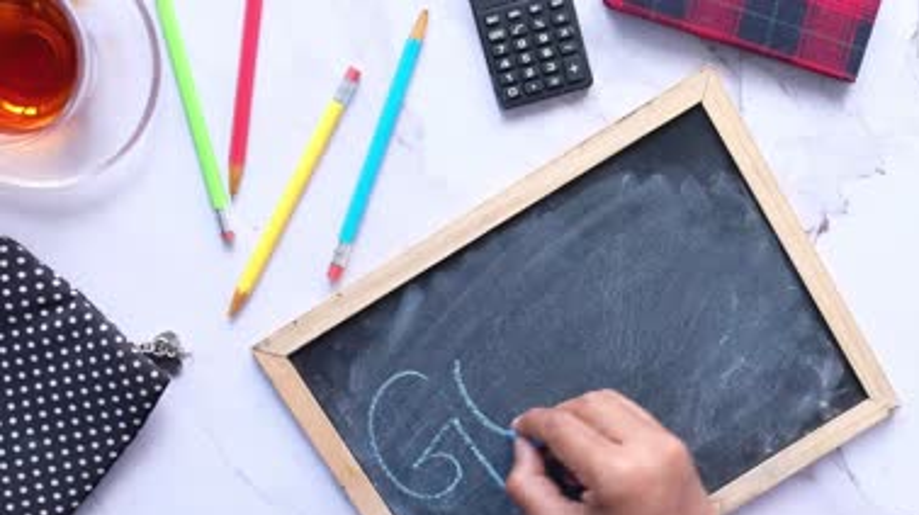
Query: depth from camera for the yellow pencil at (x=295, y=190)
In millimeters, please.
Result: 1309 mm
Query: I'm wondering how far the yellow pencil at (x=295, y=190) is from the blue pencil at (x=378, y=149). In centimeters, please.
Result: 6.1 cm
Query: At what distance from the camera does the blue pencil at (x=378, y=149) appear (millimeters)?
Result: 1306 mm
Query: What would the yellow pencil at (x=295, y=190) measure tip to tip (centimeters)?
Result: 18.1 cm
